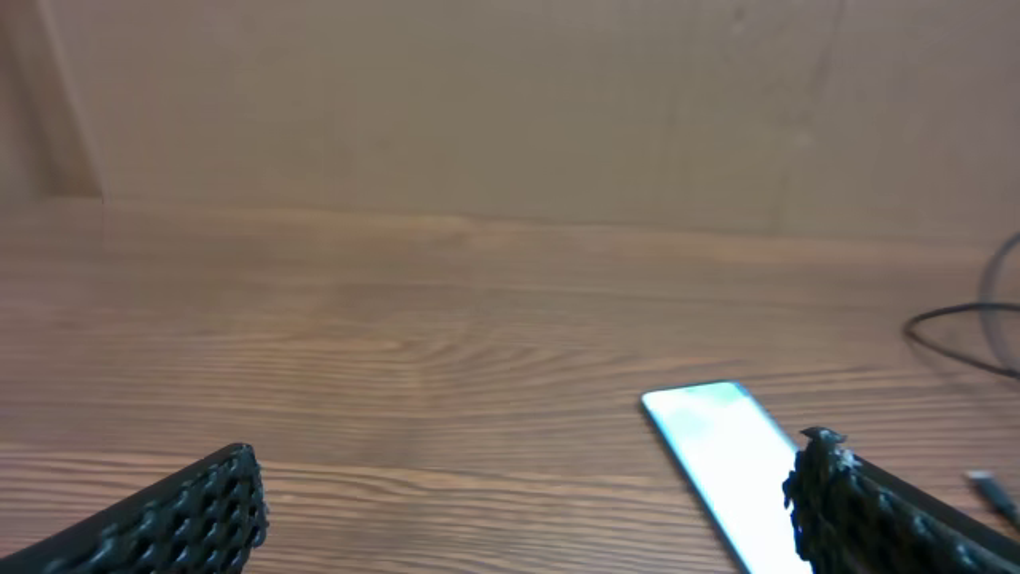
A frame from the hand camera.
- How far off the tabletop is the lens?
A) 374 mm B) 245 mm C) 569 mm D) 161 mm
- B
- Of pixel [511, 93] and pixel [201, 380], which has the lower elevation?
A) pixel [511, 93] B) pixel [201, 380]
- B
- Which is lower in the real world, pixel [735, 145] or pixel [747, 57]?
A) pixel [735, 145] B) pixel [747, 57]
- A
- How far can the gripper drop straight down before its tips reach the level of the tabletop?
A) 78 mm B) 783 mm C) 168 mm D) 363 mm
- C
